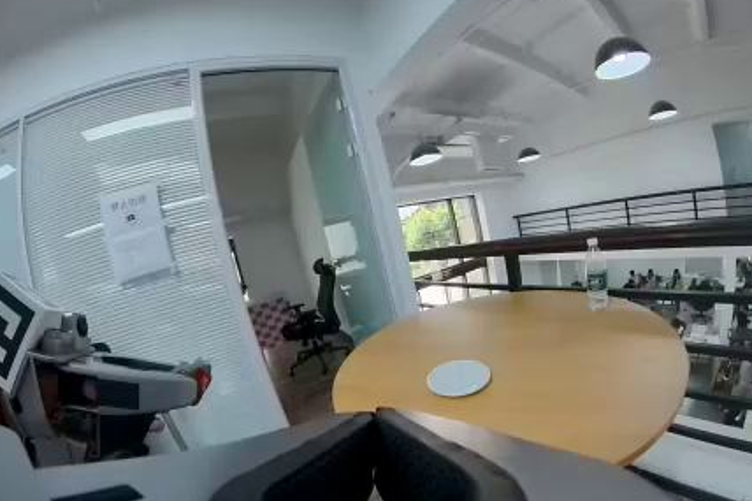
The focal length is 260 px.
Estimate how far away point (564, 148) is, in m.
5.052
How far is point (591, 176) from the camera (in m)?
4.764
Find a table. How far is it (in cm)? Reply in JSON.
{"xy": [592, 370], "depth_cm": 47.7}
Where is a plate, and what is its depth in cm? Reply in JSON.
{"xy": [459, 378], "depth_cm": 60.6}
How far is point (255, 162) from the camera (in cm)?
394.3
